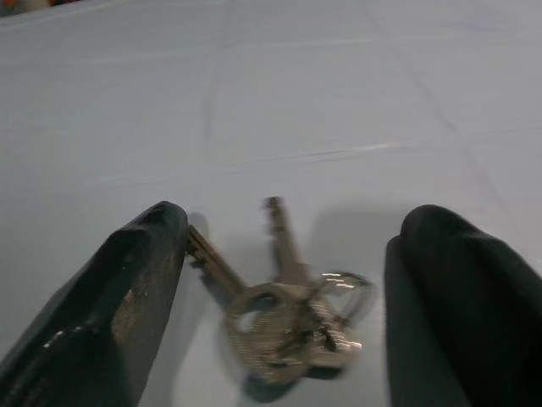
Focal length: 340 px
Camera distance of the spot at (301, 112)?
16.1 cm from the camera.

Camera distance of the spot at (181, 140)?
14.6 cm from the camera.

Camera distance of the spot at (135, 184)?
12.7 cm from the camera.

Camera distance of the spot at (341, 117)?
15.8 cm from the camera.

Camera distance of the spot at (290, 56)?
20.6 cm from the camera.

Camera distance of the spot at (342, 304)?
9.4 cm from the camera.

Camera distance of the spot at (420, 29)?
The depth is 23.7 cm.

